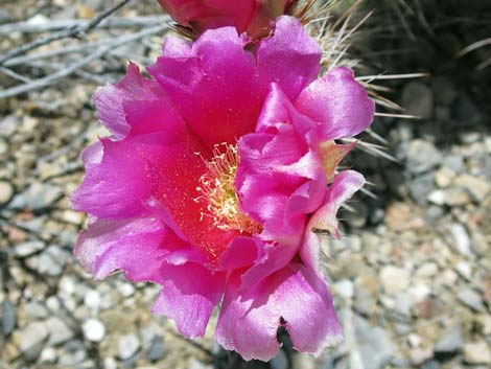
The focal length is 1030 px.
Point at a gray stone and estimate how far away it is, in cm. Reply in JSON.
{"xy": [37, 197], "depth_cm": 35.0}
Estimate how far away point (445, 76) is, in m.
0.371
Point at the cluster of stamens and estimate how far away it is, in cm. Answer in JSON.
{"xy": [224, 191], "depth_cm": 25.4}
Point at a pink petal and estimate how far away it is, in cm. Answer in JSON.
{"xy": [234, 77], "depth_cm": 22.3}
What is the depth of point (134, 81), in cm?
22.3
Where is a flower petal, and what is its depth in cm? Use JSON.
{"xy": [277, 310], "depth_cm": 21.4}
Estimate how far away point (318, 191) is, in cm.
21.2
